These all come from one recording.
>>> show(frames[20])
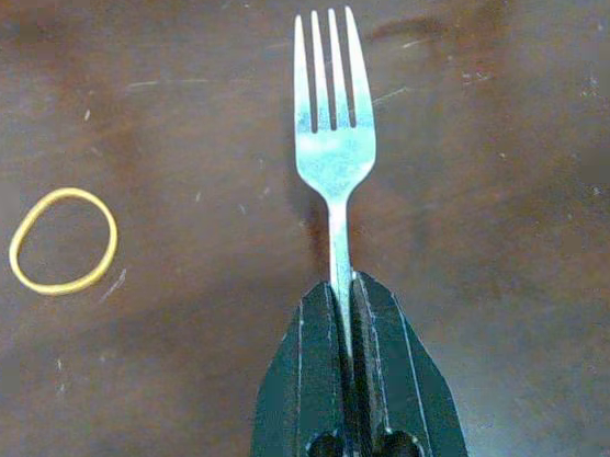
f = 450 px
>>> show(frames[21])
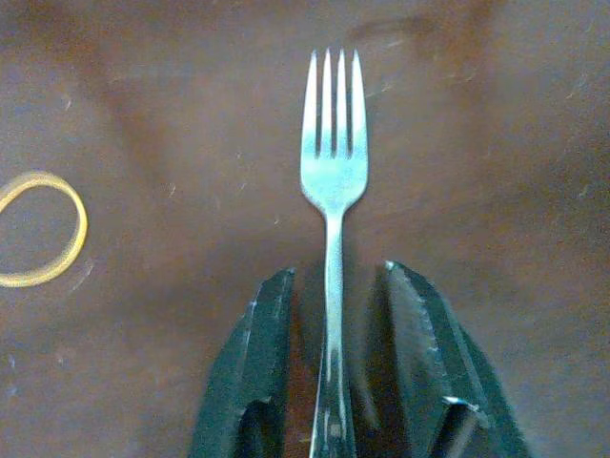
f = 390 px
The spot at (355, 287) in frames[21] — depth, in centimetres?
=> Seen from the camera, the spot at (355, 287) in frames[21] lies at a depth of 11 cm.
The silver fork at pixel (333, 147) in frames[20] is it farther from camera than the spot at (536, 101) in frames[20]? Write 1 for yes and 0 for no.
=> 0
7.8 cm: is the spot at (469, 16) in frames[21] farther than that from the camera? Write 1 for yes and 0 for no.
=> 1
